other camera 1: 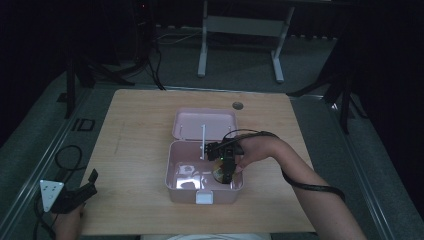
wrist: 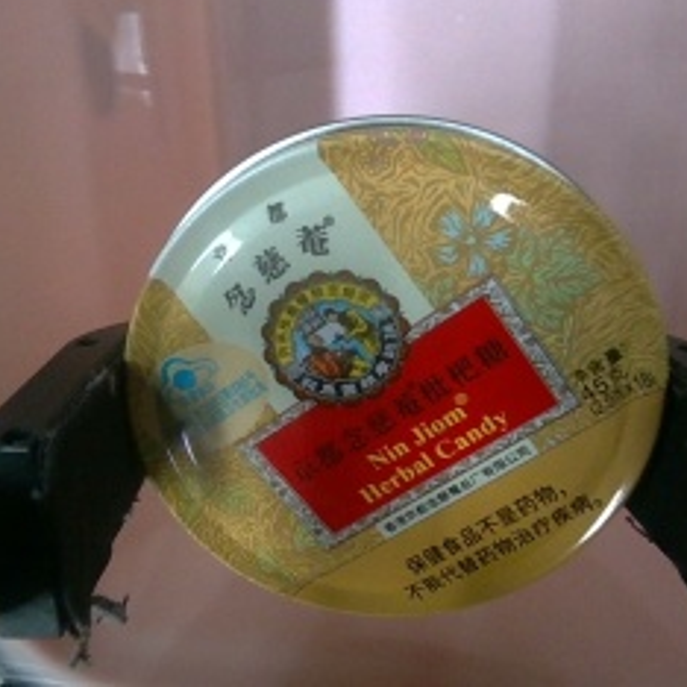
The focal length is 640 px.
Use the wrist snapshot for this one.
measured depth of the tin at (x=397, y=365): 3.1 inches
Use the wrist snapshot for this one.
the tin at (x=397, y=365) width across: 2.6 inches
